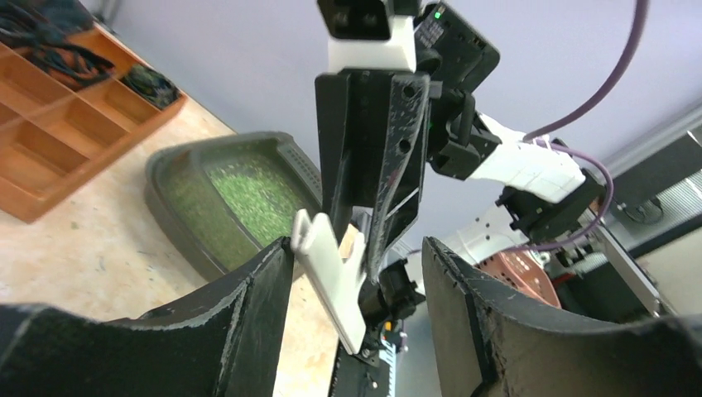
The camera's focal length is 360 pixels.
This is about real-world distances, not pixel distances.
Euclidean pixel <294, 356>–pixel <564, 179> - 45.5 cm
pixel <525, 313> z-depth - 7.2 cm
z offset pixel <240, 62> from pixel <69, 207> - 33.2 cm
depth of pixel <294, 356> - 54.2 cm
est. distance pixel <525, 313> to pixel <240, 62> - 83.0 cm
